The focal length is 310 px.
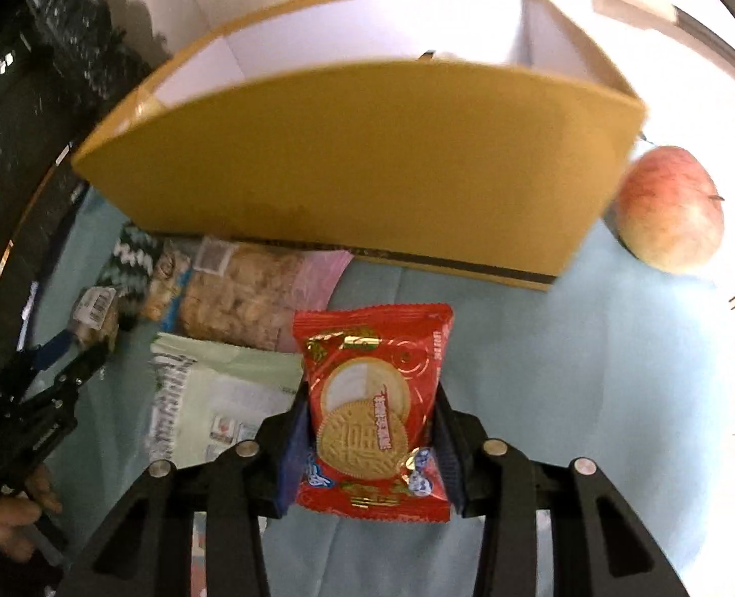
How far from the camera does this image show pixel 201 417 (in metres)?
0.113

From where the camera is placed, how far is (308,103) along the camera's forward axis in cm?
8.2

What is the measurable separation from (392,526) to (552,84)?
0.173m

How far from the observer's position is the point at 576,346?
13.0cm

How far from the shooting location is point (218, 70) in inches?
9.53

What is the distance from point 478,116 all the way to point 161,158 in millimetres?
144

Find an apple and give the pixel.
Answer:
(673, 208)

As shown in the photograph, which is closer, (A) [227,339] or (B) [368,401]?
(B) [368,401]

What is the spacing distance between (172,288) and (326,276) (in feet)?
0.353

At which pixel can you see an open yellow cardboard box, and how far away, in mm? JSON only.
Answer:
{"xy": [366, 163], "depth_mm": 102}

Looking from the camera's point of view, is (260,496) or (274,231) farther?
(274,231)

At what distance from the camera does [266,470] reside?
0.239ft

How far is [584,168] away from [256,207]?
14.3 cm

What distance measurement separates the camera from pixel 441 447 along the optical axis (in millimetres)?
90

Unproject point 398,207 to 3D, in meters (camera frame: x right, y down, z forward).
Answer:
(0.012, -0.037, 0.121)

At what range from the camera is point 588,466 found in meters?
0.060

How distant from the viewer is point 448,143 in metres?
0.084

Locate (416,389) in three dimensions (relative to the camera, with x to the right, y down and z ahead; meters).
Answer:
(0.016, 0.030, 0.099)

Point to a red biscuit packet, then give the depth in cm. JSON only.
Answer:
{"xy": [377, 375], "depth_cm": 10.0}

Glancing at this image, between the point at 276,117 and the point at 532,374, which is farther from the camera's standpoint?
the point at 532,374
